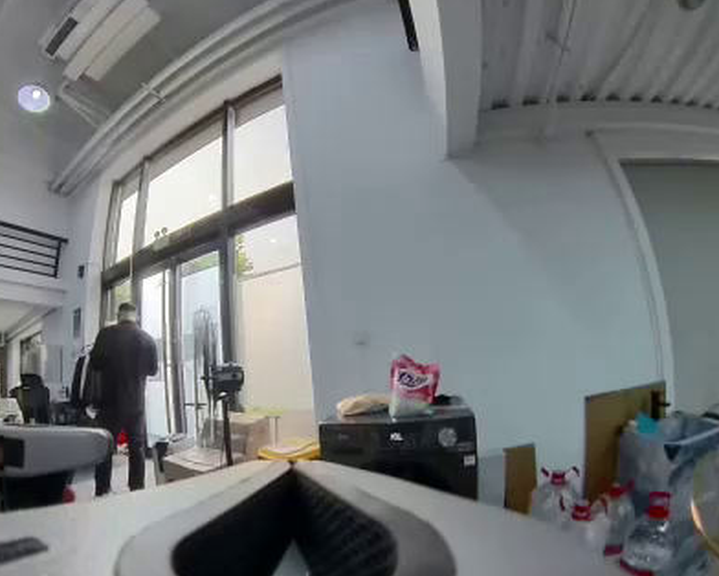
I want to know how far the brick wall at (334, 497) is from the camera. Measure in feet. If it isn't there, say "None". None
What depth would a depth sensor at the camera report for the surface at (55, 272) in feet? 9.8
Find the depth of the white wall at (459, 230). Measure in feet. If it isn't there, say "None". 6.2
